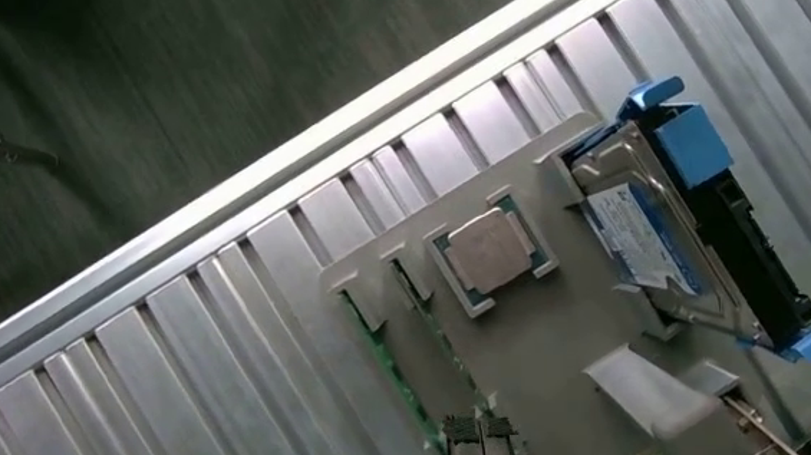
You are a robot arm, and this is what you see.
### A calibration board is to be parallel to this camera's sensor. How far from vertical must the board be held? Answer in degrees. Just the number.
85

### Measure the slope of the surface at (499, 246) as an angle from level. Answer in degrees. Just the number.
0

